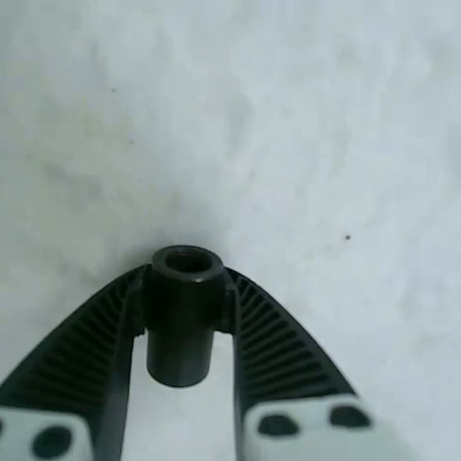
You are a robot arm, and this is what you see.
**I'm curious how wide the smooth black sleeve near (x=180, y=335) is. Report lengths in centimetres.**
2.1

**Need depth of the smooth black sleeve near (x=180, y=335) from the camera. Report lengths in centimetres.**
11.9

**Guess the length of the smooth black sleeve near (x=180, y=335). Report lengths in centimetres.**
4.1

